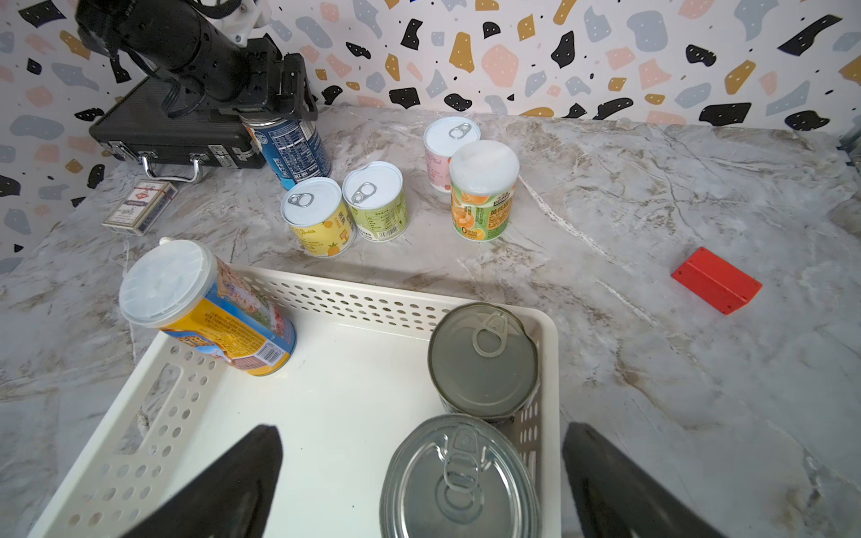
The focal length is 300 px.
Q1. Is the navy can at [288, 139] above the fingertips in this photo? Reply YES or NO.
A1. YES

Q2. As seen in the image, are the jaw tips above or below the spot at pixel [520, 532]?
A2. above

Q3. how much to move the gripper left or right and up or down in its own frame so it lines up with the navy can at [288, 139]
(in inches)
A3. left by 7.1 inches, then up by 2.0 inches

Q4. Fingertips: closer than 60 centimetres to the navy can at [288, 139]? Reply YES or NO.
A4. YES

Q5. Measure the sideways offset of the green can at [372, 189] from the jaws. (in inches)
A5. left by 2.6 inches

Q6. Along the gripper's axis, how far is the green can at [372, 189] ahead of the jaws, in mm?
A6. approx. 304 millimetres

